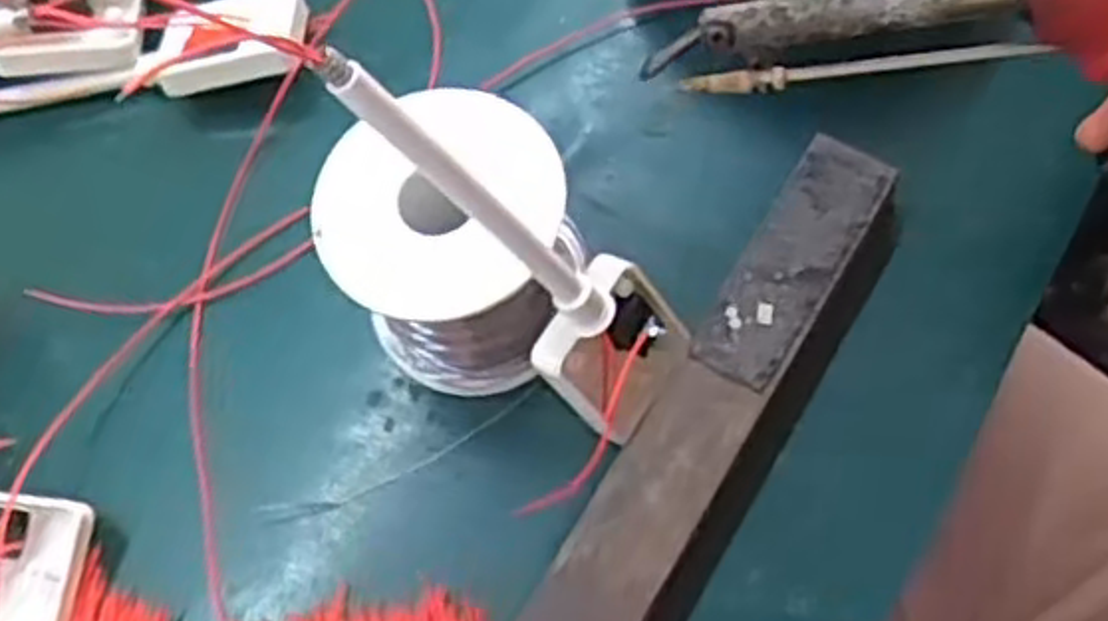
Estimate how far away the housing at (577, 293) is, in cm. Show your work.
Edge pixels: (333, 49), (624, 446)
True span ≈ 12.0 cm
Span in the image = √((624 - 333)² + (446 - 49)²) = 492 px
Focal length ≈ 1200 px
Distance from the camera = focal length × true span / span in the image = 1200 × 12.0 / 492 = 29.3 cm
